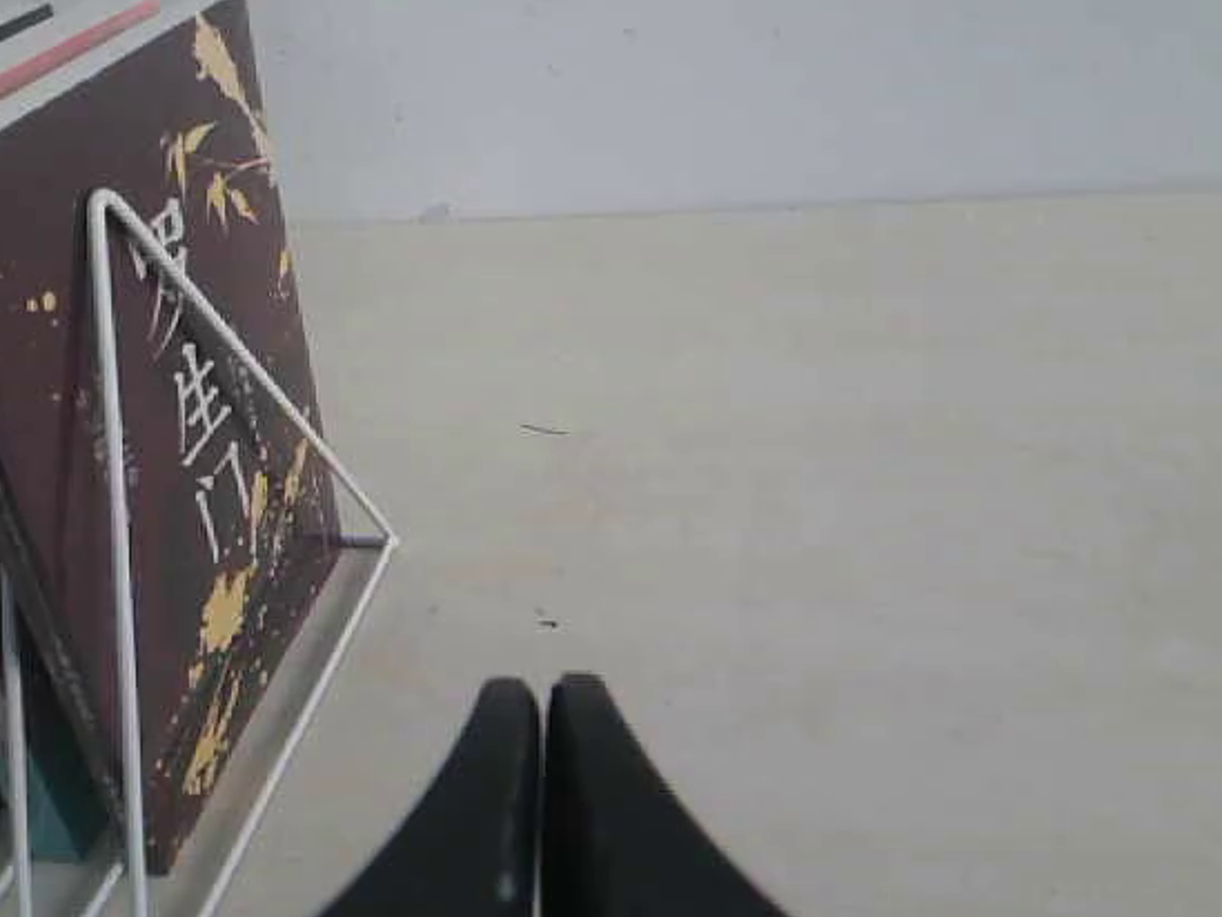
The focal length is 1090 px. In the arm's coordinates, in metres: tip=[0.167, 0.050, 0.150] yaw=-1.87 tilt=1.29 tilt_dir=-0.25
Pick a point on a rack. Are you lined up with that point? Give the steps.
Rack: at (119, 535)
Where the gripper would land, going straight down: below the picture
Gap right in the picture ≈ -0.110 m
Gap up in the picture ≈ 0.121 m
Picture right, in the arm's axes = (cos(yaw), sin(yaw)) = (cos(-1.87), sin(-1.87)) = (-0.295, -0.956)
Picture up, in the arm's axes = (-sin(yaw), cos(yaw)) = (0.956, -0.295)
Move = gap right · picture right + gap up · picture up = -0.110 · (-0.295, -0.956) + 0.121 · (0.956, -0.295) = (0.148, 0.069) m
Goal = tip + move = (0.167, 0.050) + (0.148, 0.069) = (0.315, 0.119) m
Distance to move = √(0.148² + 0.069²) = 0.163 m
Lined up (within 0.02 m)? 0.163 ≥ 0.02, so no
